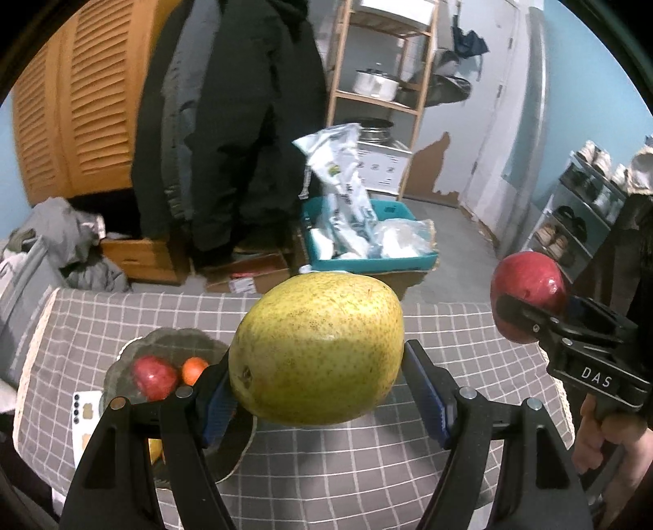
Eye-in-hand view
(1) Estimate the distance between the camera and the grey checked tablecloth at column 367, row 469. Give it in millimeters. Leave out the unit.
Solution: 254
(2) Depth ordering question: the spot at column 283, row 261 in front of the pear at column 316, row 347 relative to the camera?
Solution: no
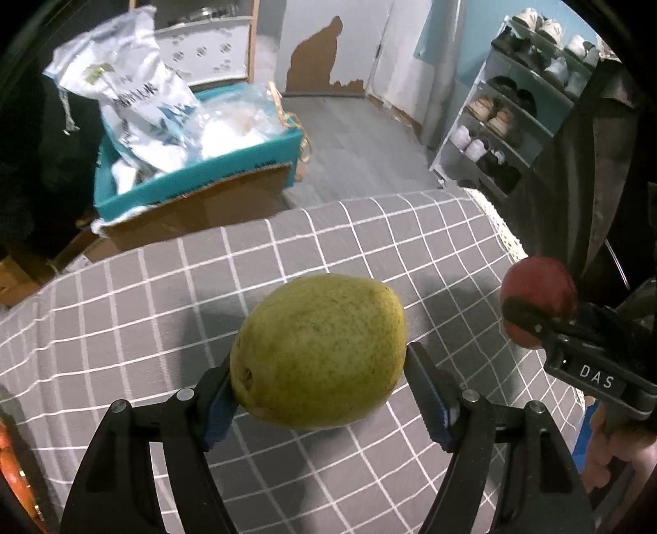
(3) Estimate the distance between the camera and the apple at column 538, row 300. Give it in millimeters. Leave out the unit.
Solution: 122
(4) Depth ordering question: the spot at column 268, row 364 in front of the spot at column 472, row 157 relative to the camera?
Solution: yes
